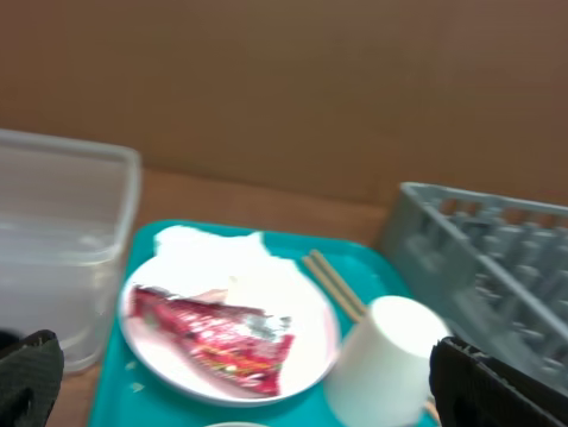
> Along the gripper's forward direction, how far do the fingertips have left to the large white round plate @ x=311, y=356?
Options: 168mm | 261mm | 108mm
168mm
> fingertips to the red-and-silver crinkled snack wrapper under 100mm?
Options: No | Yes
No
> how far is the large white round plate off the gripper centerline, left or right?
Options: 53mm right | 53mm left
53mm right
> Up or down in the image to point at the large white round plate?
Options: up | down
down
